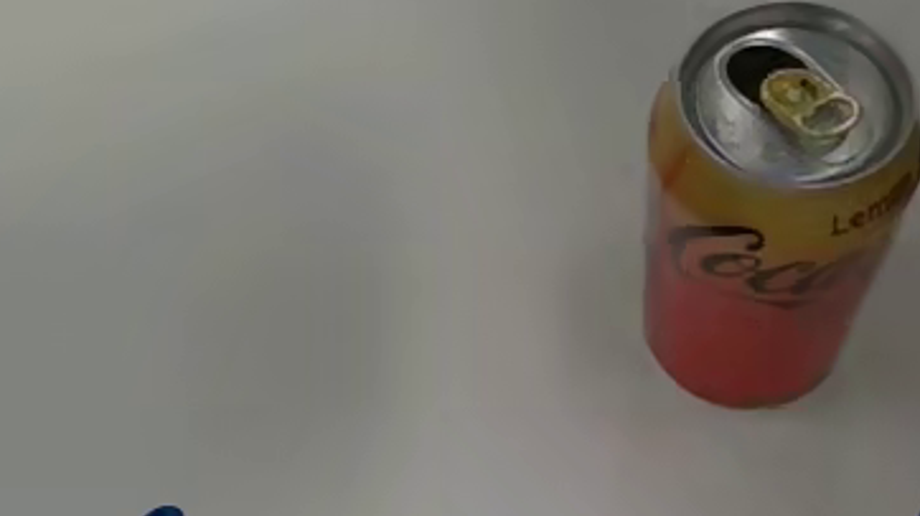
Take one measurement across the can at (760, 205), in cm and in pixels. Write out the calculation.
Actual span ≈ 6.1 cm
Edges: (649, 202), (906, 209)
Span in pixels = √((906 - 649)² + (209 - 202)²) = 257 px
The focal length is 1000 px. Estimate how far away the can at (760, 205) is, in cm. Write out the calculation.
Depth = focal length × actual span / span in pixels = 1000 × 6.1 / 257 = 23.7 cm
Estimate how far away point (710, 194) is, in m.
0.228
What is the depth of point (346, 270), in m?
0.352
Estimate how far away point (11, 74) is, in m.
0.411
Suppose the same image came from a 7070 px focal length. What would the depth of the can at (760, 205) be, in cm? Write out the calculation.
Depth = focal length × actual span / span in pixels = 7070 × 6.1 / 257 = 167.8 cm
